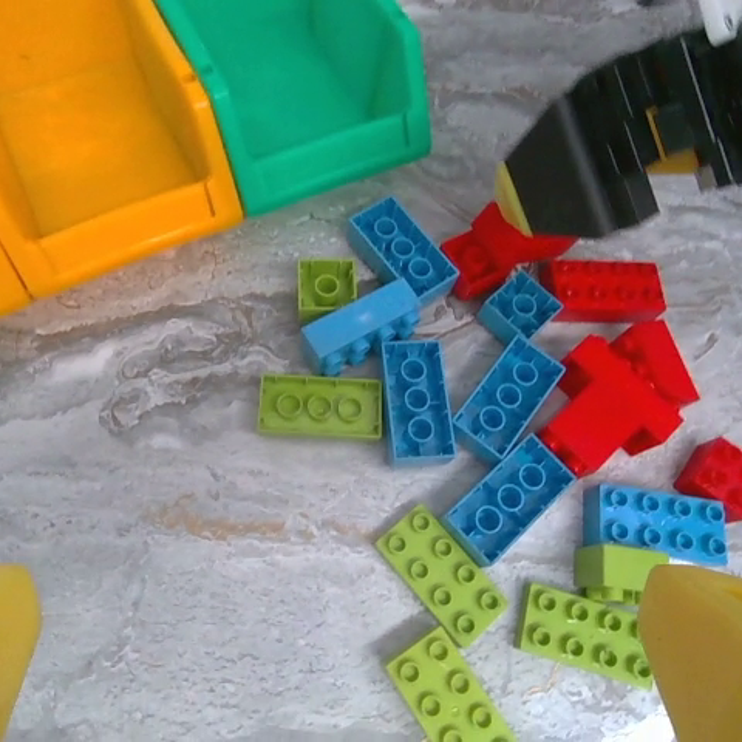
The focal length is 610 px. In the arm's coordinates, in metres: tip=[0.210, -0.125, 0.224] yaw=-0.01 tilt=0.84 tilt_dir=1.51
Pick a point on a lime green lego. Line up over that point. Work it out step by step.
Lime green lego: at (453, 588)
Spot straight below the gripper: (315, 613)
Error right in the image ≈ 0.066 m
Error up in the image ≈ 0.012 m
Image right, in the arm's axes = (cos(yaw), sin(yaw)) = (cos(-0.01), sin(-0.01)) = (1.000, -0.010)
Image up, in the arm's axes = (-sin(yaw), cos(yaw)) = (0.010, 1.000)
Move = error right × image right + error up × image up = 0.066 × (1.000, -0.010) + 0.012 × (0.010, 1.000) = (0.066, 0.011) m
Goal = tip + move = (0.210, -0.125) + (0.066, 0.011) = (0.276, -0.114) m
Length of the move = √(0.066² + 0.011²) = 0.067 m
Lined up before the move (within 0.02 m)? 0.067 ≥ 0.02, so no
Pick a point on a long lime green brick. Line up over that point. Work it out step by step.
Long lime green brick: at (588, 634)
Spot straight below the gripper: (315, 613)
Error right in the image ≈ 0.129 m
Error up in the image ≈ -0.010 m
Image right, in the arm's axes = (cos(yaw), sin(yaw)) = (cos(-0.01), sin(-0.01)) = (1.000, -0.010)
Image up, in the arm's axes = (-sin(yaw), cos(yaw)) = (0.010, 1.000)
Move = error right × image right + error up × image up = 0.129 × (1.000, -0.010) + (-0.010) × (0.010, 1.000) = (0.129, -0.011) m
Goal = tip + move = (0.210, -0.125) + (0.129, -0.011) = (0.339, -0.136) m
Length of the move = √(0.129² + (-0.011)²) = 0.129 m
Lined up before the move (within 0.02 m)? 0.129 ≥ 0.02, so no
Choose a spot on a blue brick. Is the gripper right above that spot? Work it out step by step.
Blue brick: at (501, 405)
Spot straight below the gripper: (315, 613)
Error right in the image ≈ 0.095 m
Error up in the image ≈ 0.100 m
Image right, in the arm's axes = (cos(yaw), sin(yaw)) = (cos(-0.01), sin(-0.01)) = (1.000, -0.010)
Image up, in the arm's axes = (-sin(yaw), cos(yaw)) = (0.010, 1.000)
Move = error right × image right + error up × image up = 0.095 × (1.000, -0.010) + 0.100 × (0.010, 1.000) = (0.096, 0.099) m
Goal = tip + move = (0.210, -0.125) + (0.096, 0.099) = (0.306, -0.026) m
Length of the move = √(0.096² + 0.099²) = 0.138 m
Lined up (within 0.02 m)? 0.138 ≥ 0.02, so no
